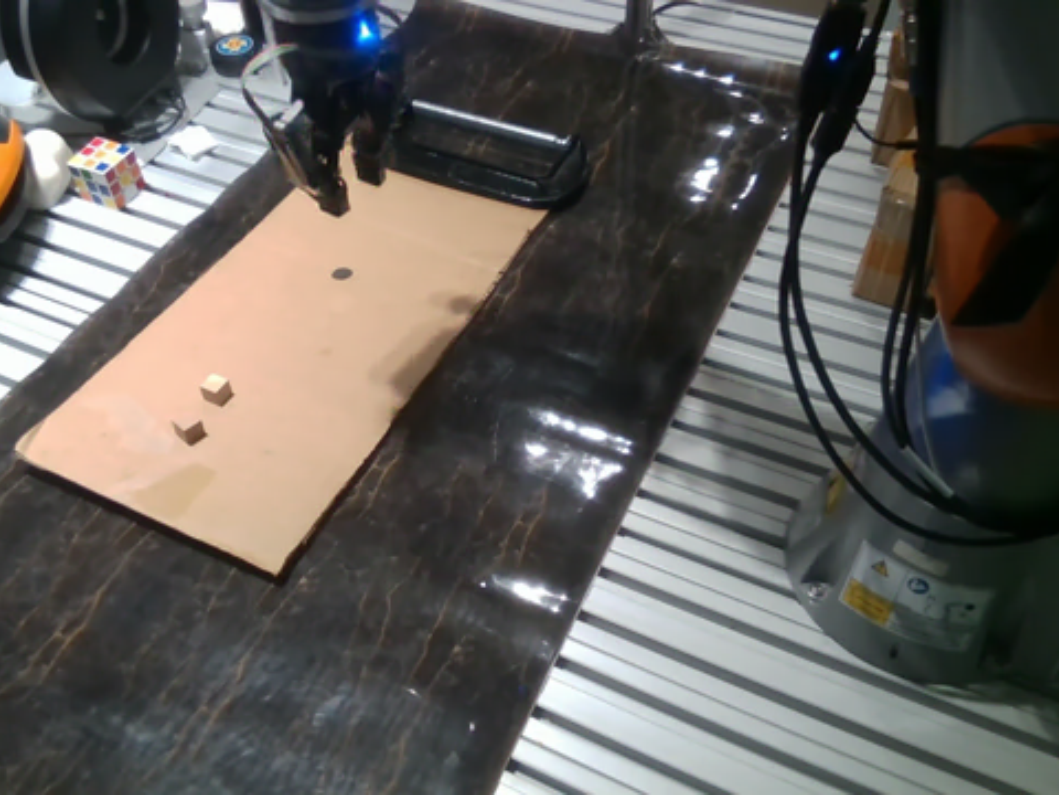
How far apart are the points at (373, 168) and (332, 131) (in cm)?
8.5
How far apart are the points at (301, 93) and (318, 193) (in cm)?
9.0
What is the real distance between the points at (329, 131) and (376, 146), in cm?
6.9
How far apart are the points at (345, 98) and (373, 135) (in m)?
0.055
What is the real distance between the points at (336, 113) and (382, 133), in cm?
7.0
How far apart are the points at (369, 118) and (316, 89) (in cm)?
6.3
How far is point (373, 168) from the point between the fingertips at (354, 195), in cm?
2.8
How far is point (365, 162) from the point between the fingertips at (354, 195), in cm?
3.0
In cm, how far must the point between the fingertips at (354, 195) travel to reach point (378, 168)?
3.0
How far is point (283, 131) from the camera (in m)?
0.738
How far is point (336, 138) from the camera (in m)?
0.772
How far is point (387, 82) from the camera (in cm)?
81.3
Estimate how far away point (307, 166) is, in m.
0.766
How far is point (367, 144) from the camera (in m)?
0.836
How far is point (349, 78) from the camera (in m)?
0.731
